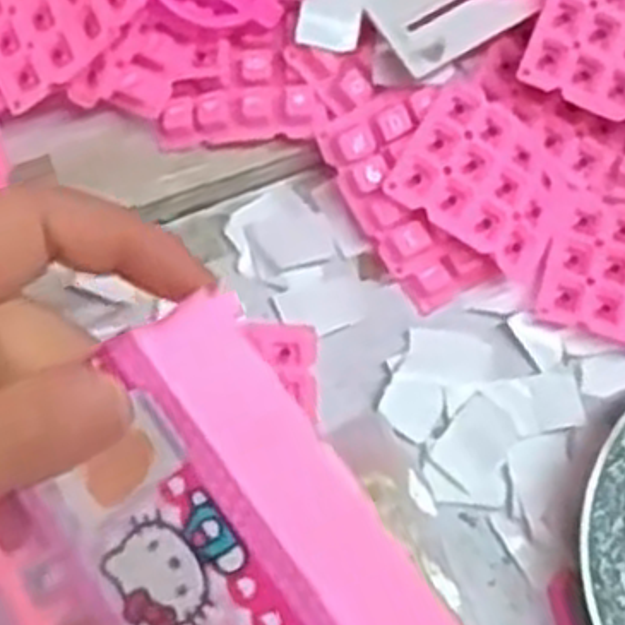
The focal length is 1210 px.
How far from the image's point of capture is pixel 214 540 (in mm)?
245

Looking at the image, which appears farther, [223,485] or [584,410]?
[584,410]

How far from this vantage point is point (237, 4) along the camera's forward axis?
405 millimetres

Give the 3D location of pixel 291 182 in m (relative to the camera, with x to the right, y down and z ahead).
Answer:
(-0.007, -0.047, 0.437)

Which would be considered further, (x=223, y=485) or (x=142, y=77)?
(x=142, y=77)

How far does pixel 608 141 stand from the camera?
43.3 centimetres

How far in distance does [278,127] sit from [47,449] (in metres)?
0.194

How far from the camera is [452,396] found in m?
0.409

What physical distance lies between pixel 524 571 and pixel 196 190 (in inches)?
6.79

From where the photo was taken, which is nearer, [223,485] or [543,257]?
[223,485]

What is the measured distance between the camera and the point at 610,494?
1.277ft

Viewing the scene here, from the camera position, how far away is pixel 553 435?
405 mm

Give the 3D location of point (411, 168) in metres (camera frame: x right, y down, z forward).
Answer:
(0.034, -0.049, 0.408)

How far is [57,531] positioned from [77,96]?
195mm

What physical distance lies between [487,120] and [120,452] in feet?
0.683

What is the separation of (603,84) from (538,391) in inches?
4.30

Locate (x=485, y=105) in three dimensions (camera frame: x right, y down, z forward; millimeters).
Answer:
(60, -72, 415)

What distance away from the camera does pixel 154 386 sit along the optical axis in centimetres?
26.0

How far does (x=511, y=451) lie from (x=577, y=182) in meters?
0.102

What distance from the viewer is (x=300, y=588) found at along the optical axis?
237 millimetres

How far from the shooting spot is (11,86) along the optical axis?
40.1 cm
